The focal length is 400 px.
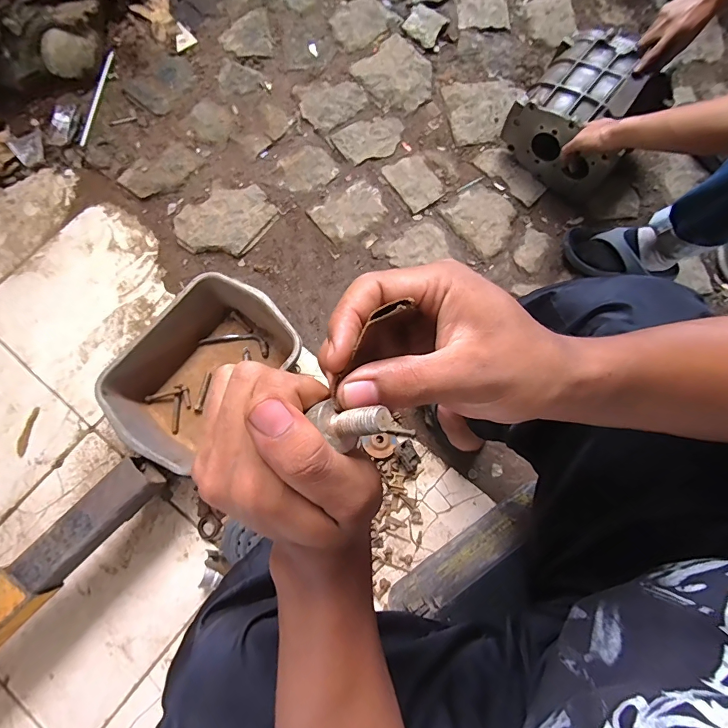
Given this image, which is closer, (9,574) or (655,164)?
(9,574)

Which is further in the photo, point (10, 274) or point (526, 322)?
point (10, 274)

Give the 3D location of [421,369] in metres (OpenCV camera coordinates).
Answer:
(0.025, 0.002, 0.174)

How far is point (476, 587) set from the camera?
0.533m

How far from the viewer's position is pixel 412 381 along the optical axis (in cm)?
17.2

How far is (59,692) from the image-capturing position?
698mm

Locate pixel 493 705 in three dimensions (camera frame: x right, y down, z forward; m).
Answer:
(0.118, 0.311, 0.365)

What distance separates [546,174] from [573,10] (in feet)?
1.627

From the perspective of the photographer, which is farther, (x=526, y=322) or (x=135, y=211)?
(x=135, y=211)

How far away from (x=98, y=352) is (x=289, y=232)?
481 millimetres

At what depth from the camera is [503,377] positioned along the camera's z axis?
0.594 feet

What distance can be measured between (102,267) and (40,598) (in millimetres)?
635

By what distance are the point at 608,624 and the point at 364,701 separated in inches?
9.10

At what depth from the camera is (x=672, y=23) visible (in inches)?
26.69

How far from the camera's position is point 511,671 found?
0.400 metres

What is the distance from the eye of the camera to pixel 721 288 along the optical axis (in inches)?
34.39

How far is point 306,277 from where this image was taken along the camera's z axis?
2.920 feet

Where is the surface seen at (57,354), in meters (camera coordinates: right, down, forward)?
(-0.643, -0.021, 0.840)

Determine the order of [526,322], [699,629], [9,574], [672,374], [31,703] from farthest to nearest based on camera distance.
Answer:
[31,703]
[9,574]
[699,629]
[672,374]
[526,322]

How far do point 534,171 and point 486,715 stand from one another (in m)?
0.974

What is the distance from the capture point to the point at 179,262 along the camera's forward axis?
0.885 m

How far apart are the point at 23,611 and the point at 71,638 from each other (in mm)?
155

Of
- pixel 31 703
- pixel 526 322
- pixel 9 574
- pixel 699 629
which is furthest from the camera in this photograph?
pixel 31 703
